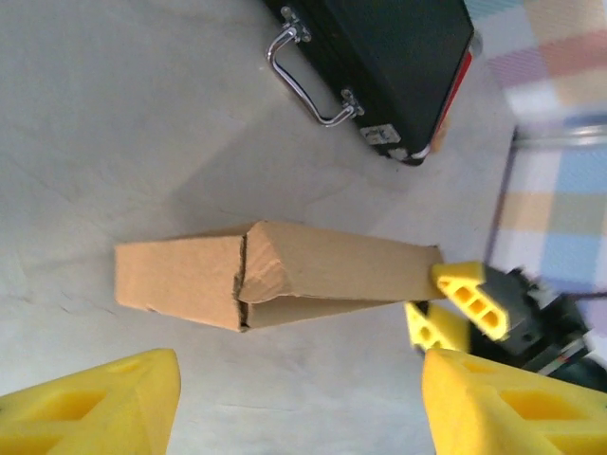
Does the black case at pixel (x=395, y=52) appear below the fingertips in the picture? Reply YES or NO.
NO
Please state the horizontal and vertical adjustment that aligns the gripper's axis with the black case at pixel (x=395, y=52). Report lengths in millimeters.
right: 93 mm; up: 69 mm
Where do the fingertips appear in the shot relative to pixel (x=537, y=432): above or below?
above
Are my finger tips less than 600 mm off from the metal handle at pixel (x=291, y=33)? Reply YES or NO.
YES
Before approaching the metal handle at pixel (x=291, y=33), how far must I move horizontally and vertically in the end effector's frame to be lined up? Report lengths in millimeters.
left: 6 mm; up: 83 mm
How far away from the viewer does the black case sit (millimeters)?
356 mm
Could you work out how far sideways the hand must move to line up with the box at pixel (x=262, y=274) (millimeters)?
left: 15 mm
